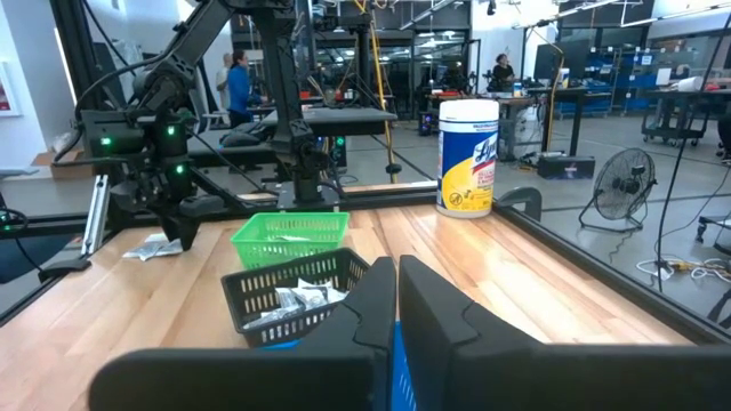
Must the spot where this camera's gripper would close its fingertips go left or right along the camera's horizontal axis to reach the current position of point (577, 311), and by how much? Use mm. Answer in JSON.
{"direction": "right", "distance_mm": 230}

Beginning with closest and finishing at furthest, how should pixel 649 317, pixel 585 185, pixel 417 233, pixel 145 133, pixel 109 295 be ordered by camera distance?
pixel 649 317 < pixel 109 295 < pixel 145 133 < pixel 417 233 < pixel 585 185

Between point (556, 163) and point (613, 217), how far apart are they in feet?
3.875

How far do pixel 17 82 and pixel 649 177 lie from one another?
5447mm

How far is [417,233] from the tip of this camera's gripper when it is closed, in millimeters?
542

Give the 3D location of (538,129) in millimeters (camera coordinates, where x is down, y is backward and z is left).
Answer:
(-861, -4109, -1949)

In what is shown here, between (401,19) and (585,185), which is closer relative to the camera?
(585,185)

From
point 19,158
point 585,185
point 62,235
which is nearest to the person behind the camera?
point 62,235

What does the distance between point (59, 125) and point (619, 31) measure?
6397 mm

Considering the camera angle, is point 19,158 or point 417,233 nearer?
point 417,233

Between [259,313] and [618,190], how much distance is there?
2.522 metres

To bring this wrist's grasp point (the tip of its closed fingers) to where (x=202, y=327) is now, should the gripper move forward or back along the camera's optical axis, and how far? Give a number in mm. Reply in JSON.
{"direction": "forward", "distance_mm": 300}

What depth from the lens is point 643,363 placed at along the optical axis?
0.035 meters

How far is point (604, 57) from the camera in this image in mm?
4358

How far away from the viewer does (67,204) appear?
3057 millimetres

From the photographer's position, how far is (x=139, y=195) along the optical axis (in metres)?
0.524

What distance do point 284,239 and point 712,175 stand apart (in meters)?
4.234

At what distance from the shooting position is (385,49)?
450.3cm

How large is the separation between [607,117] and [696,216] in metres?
2.884

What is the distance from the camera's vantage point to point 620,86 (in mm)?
4430

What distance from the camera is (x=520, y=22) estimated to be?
4261mm

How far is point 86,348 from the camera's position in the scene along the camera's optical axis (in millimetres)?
381

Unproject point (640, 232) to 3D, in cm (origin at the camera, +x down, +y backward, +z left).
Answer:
(16.2, -228.5, -172.5)

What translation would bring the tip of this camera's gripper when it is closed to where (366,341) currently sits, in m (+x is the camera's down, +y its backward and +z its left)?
(0.003, 0.051, 0.010)

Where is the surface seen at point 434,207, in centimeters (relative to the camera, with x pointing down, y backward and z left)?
(0.1, -77.3, -14.7)

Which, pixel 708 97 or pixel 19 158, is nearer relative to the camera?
pixel 708 97

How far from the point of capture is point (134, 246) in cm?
63.4
